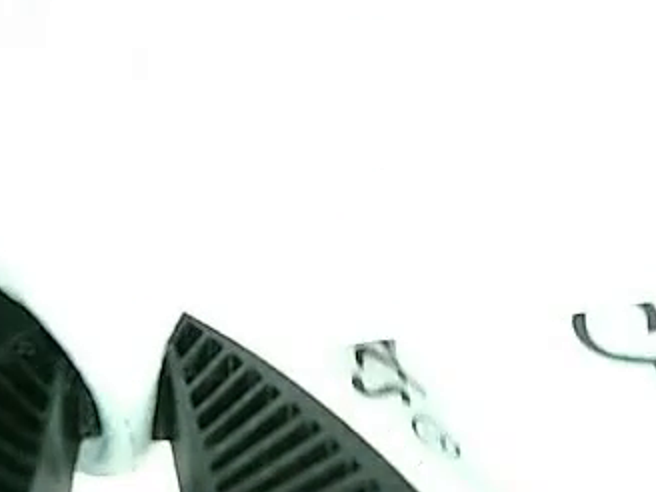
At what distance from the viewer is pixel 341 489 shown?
0.313ft

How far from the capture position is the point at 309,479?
97 millimetres

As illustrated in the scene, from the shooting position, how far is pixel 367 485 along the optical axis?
9.6cm

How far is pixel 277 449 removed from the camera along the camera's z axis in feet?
0.334

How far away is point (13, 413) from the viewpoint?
102 mm

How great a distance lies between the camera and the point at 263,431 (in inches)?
4.14

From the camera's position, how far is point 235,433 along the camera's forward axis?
0.343 feet
